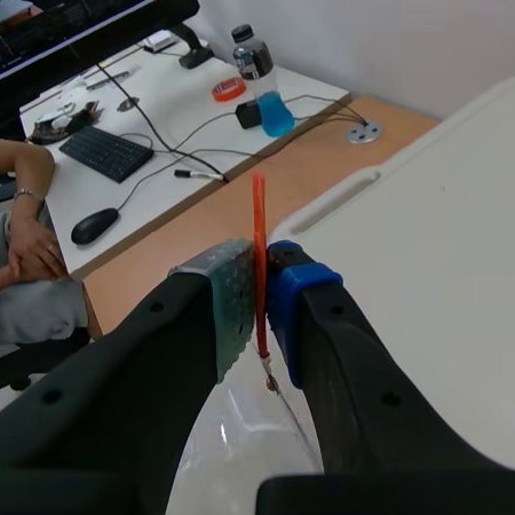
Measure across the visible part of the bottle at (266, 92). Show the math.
True span ≈ 22.0 cm
Opposite edges: (240, 26), (283, 134)
Apparent span = √((283 - 240)² + (134 - 26)²) = 116 px
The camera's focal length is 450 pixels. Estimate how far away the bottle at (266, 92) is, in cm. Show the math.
Distance from the camera = focal length × true span / apparent span = 450 × 22.0 / 116 = 85.3 cm
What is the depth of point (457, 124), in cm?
43.5
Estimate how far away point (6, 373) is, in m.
1.011
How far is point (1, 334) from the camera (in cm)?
97.7
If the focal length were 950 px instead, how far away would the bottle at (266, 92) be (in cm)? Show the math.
Distance from the camera = focal length × true span / apparent span = 950 × 22.0 / 116 = 180.2 cm
